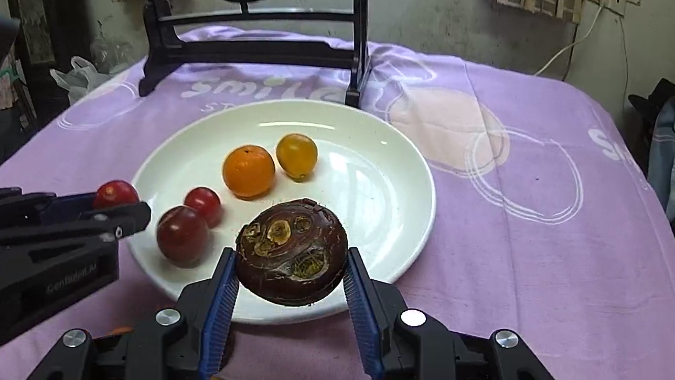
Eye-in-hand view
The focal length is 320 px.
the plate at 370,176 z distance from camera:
11.3 inches.
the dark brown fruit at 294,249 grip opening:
1.5 inches.
